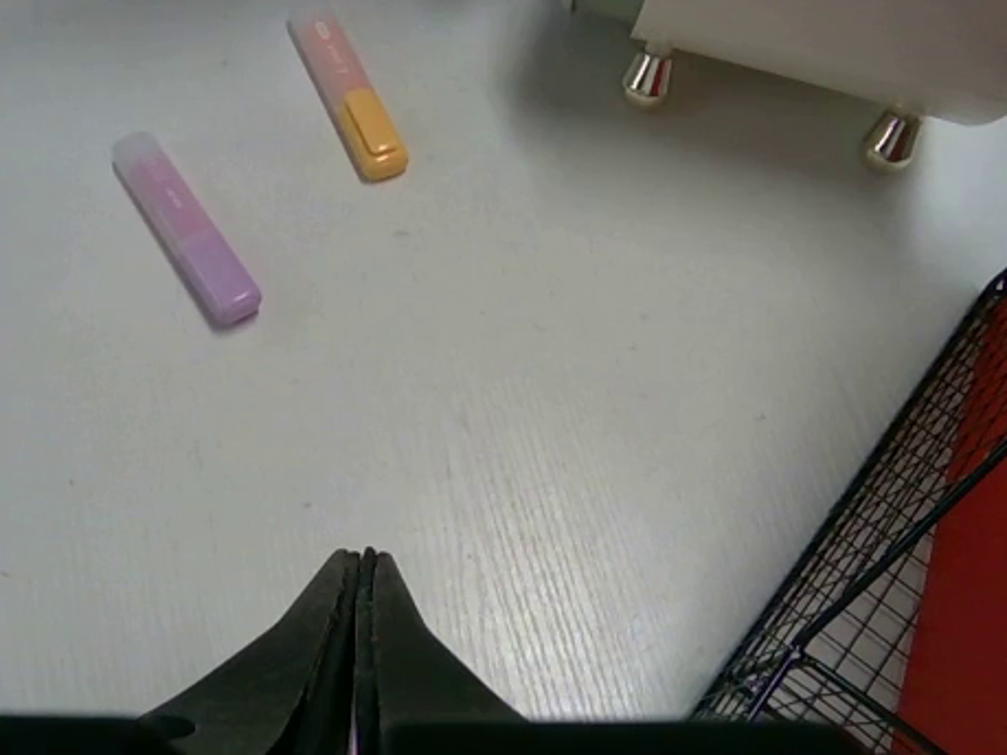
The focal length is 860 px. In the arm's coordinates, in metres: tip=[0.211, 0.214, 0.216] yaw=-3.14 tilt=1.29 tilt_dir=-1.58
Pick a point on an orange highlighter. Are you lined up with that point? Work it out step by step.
Orange highlighter: pixel (365, 126)
Spot straight below the gripper: (362, 720)
Gap right in the image ≈ -0.005 m
Gap up in the image ≈ 0.281 m
Image right, in the arm's axes = (cos(yaw), sin(yaw)) = (cos(-3.14), sin(-3.14)) = (-1.000, -0.002)
Image up, in the arm's axes = (-sin(yaw), cos(yaw)) = (0.002, -1.000)
Move = gap right × image right + gap up × image up = -0.005 × (-1.000, -0.002) + 0.281 × (0.002, -1.000) = (0.006, -0.281) m
New position = tip + move = (0.211, 0.214) + (0.006, -0.281) = (0.217, -0.067) m
Length of the move = √(0.006² + (-0.281)²) = 0.281 m
Lined up (within 0.02 m)? 0.281 ≥ 0.02, so no
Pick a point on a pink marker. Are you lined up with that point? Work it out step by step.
Pink marker: pixel (218, 279)
Spot straight below the gripper: (362, 720)
Gap right in the image ≈ -0.070 m
Gap up in the image ≈ 0.191 m
Image right, in the arm's axes = (cos(yaw), sin(yaw)) = (cos(-3.14), sin(-3.14)) = (-1.000, -0.002)
Image up, in the arm's axes = (-sin(yaw), cos(yaw)) = (0.002, -1.000)
Move = gap right × image right + gap up × image up = -0.070 × (-1.000, -0.002) + 0.191 × (0.002, -1.000) = (0.070, -0.191) m
New position = tip + move = (0.211, 0.214) + (0.070, -0.191) = (0.281, 0.023) m
Length of the move = √(0.070² + (-0.191)²) = 0.203 m
Lined up (within 0.02 m)? 0.203 ≥ 0.02, so no
